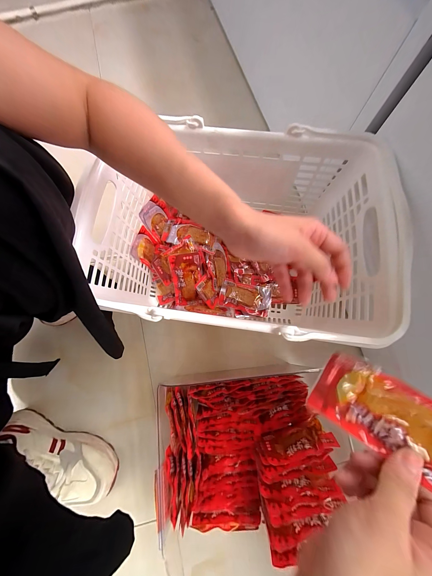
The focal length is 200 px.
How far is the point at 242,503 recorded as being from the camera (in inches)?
13.20

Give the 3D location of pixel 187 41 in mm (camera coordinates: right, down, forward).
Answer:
(-99, -839, 692)

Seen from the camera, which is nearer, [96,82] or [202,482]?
[96,82]

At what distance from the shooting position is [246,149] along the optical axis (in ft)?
1.106

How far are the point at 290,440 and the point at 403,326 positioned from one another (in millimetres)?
240

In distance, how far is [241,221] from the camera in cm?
19.1

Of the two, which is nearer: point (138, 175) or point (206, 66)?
point (138, 175)

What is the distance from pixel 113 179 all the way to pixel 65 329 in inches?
13.86

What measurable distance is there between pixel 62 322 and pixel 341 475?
1.821ft

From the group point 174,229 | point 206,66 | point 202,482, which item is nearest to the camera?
point 202,482

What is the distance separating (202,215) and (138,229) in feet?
0.770

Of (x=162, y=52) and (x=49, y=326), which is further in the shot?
(x=162, y=52)

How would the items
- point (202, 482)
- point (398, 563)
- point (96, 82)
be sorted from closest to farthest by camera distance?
point (398, 563)
point (96, 82)
point (202, 482)

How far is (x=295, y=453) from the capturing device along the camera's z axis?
0.301 meters

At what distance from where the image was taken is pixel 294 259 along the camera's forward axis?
18.9cm

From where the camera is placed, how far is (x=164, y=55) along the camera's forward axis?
32.21 inches

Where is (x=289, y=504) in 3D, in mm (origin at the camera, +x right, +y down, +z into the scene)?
(103, 304, 284)

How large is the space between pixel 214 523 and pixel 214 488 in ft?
0.150

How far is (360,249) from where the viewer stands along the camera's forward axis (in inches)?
12.75

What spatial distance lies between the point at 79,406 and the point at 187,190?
50.2 centimetres

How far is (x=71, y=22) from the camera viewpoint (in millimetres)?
813

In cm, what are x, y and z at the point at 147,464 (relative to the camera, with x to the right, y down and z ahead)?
(-13.5, 34.9, 40.1)

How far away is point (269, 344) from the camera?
44.8cm
